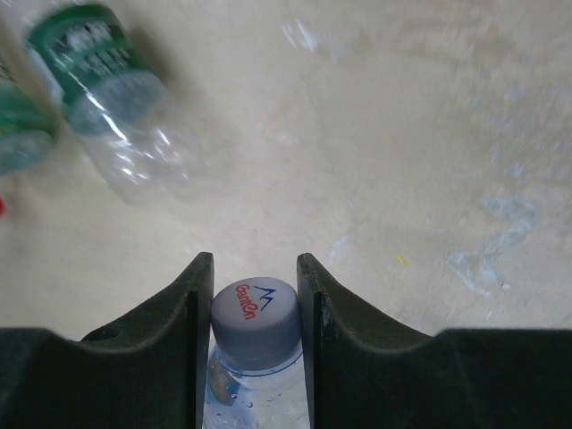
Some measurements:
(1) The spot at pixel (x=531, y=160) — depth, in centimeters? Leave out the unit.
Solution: 21.7
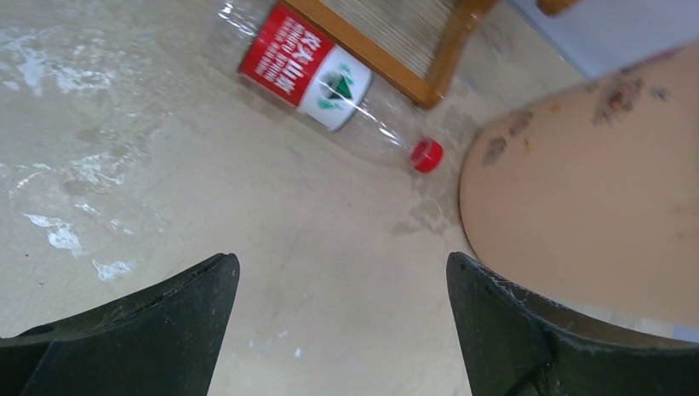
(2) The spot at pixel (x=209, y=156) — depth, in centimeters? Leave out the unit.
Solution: 29.4
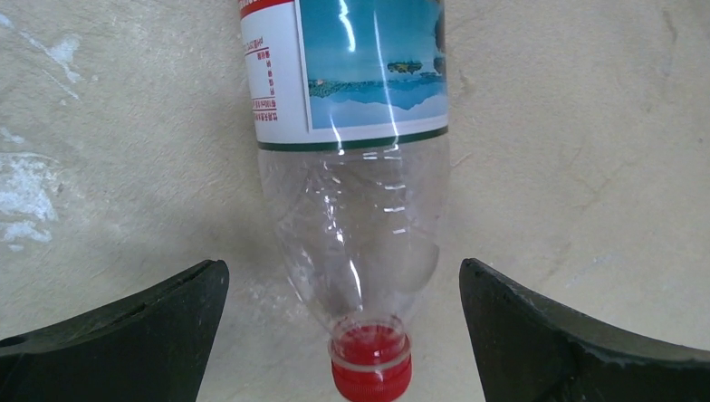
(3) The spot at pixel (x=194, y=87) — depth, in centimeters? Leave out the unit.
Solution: 14.6
